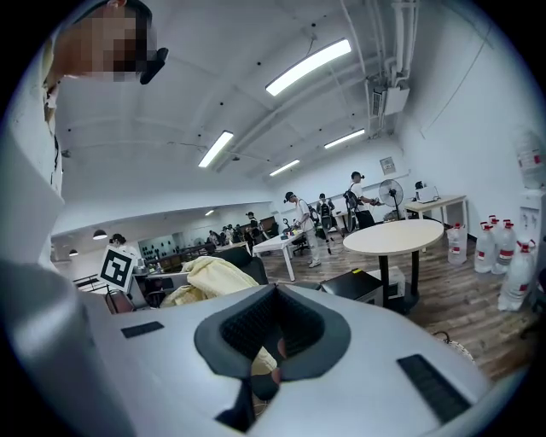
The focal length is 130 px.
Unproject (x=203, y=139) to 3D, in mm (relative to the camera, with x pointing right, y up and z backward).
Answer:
(-2017, 2373, -3037)

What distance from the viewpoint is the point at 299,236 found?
3.034m

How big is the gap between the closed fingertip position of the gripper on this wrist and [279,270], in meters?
3.421

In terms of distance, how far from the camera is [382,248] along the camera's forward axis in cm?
84.7

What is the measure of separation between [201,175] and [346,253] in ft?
17.516

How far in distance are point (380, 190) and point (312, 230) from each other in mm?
2915

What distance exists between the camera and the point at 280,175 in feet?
22.227

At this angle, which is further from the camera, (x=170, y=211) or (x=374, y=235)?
(x=170, y=211)

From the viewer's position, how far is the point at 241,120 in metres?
2.818

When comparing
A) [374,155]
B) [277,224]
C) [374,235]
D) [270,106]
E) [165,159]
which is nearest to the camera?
[374,235]

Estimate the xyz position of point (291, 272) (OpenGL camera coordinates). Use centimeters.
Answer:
(36.9, -105.8, -254.8)

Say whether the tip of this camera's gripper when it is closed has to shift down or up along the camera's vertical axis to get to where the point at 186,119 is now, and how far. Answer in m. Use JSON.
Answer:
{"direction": "up", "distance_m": 2.484}

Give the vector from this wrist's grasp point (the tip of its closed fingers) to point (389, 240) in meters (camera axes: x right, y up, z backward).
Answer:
(1.076, -0.116, -0.829)

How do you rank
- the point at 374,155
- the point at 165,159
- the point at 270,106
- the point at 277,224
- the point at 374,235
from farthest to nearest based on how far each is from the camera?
the point at 277,224, the point at 374,155, the point at 165,159, the point at 270,106, the point at 374,235

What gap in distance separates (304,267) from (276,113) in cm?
410.4

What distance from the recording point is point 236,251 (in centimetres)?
109.6

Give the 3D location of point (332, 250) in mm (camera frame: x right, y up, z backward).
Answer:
(1771, -863, -3616)

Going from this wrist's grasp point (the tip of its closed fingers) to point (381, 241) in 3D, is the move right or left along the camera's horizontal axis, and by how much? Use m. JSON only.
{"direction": "right", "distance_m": 1.020}

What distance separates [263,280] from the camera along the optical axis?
3.568 feet

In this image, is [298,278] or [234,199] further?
[234,199]

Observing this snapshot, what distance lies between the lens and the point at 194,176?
393.2 cm

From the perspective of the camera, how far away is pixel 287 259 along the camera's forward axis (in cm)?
254.7

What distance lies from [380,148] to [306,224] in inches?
191.16

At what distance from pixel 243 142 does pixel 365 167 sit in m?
4.861

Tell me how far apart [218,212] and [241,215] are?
4.757 ft

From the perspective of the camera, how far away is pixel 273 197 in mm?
7371

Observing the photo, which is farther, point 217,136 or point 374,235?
point 217,136
